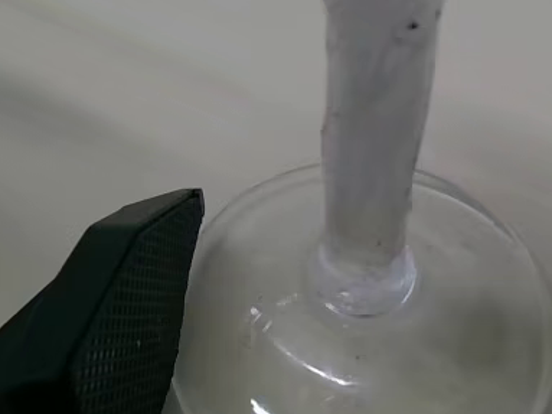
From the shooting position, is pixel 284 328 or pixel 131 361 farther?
pixel 284 328

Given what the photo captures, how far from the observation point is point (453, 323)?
10.2cm

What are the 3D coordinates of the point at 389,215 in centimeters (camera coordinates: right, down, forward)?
(1.9, 0.1, 9.4)

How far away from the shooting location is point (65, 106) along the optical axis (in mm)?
158

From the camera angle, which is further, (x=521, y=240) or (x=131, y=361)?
(x=521, y=240)

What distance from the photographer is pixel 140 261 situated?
75 mm

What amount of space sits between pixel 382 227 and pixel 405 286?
0.02 metres

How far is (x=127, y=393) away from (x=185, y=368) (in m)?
0.03

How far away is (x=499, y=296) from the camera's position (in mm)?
104

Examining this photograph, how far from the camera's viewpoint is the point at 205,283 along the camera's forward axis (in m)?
0.11

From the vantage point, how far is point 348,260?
0.10m

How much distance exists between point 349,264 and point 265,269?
0.02 metres

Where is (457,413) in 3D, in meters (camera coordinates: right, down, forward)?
(0.030, 0.033, 0.093)

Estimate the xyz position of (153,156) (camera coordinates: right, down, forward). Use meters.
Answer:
(-0.029, -0.012, 0.140)

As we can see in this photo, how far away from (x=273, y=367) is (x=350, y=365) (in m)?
0.01

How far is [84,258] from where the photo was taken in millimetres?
72

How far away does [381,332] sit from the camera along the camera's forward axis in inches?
4.01

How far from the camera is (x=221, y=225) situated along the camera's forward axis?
12.1 cm

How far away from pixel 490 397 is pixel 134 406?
57 mm
